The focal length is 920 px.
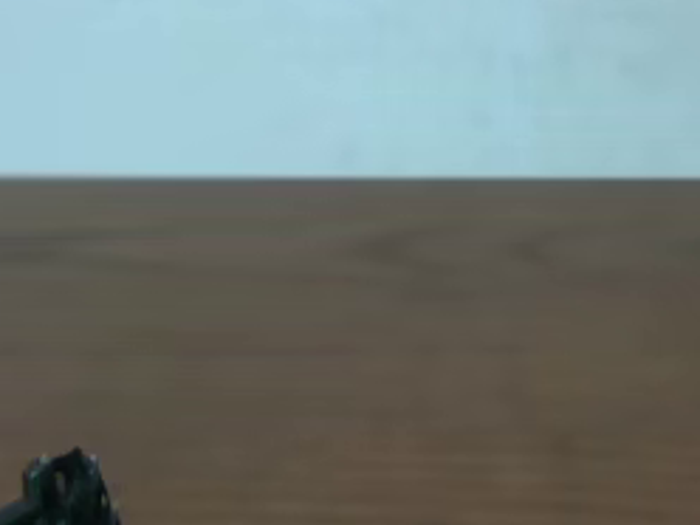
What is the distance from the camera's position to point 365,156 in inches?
24.62

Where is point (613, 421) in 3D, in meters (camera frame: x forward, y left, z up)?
(0.393, -0.116, -0.071)

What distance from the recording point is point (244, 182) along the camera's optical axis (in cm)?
64.2

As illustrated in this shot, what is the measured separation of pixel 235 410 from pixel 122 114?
27.6 centimetres

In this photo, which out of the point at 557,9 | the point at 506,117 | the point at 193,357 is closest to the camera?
the point at 193,357

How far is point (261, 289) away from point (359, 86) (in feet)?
0.532

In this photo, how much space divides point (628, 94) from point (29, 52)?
0.380 meters

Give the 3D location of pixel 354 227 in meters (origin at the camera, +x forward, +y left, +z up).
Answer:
(0.575, -0.005, 0.022)

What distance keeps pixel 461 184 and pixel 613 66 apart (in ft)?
0.425

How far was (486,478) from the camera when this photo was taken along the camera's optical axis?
1.220ft

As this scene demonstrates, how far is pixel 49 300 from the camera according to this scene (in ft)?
1.712

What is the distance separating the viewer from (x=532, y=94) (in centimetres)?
59.2

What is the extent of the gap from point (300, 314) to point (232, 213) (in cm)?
13.3

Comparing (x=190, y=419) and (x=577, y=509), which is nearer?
(x=577, y=509)

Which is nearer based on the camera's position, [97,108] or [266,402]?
[266,402]

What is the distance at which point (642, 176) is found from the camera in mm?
613

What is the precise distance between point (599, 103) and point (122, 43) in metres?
0.305

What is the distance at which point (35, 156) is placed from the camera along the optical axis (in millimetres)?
650

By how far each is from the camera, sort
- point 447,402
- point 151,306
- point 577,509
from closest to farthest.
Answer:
point 577,509, point 447,402, point 151,306

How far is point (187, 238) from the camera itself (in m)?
0.574

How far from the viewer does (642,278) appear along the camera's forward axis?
1.631 ft

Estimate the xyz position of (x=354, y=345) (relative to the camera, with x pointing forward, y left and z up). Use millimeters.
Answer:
(464, -4, -41)

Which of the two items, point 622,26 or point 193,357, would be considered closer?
point 193,357
